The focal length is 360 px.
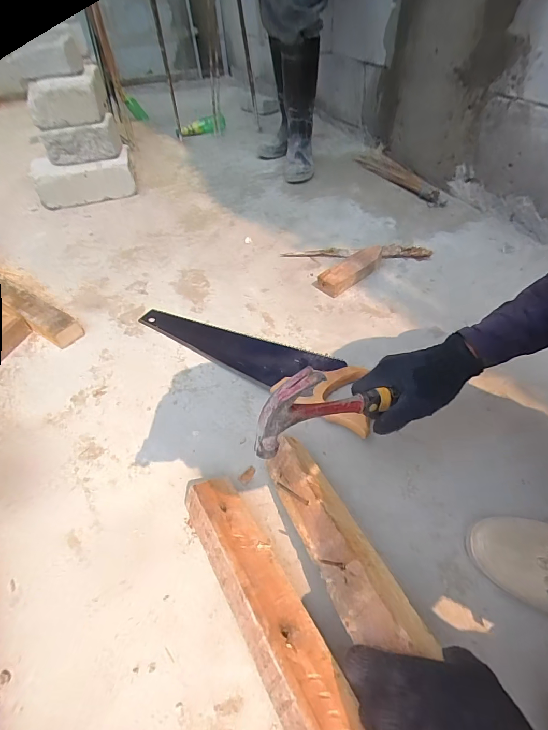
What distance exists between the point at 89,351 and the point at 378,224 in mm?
811

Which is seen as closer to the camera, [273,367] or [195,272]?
[273,367]

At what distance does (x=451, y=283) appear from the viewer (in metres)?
0.809

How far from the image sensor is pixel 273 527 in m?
0.471

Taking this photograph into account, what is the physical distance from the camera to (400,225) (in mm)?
1004

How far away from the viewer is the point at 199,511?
0.444m

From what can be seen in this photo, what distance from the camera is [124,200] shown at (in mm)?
1281

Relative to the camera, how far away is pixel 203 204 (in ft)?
3.858

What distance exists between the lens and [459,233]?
952mm

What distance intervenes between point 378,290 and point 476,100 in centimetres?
62.9

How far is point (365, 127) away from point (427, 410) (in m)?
1.416

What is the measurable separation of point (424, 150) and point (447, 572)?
118.9cm

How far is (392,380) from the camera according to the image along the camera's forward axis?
428 millimetres

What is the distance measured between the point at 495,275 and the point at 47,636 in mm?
997

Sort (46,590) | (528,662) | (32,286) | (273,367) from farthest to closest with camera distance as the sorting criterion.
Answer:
(32,286) → (273,367) → (46,590) → (528,662)

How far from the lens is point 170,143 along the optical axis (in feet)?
5.560

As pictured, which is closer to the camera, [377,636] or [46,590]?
[377,636]

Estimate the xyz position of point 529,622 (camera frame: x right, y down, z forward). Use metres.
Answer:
(0.274, 0.276, 0.391)

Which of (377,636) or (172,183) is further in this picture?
(172,183)

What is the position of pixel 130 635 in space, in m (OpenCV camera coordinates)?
(-0.160, 0.302, 0.407)

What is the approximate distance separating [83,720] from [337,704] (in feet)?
0.837

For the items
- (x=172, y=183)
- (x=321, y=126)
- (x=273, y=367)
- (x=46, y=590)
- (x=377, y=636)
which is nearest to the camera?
(x=377, y=636)

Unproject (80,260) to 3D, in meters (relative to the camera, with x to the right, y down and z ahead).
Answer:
(-0.536, -0.291, 1.012)
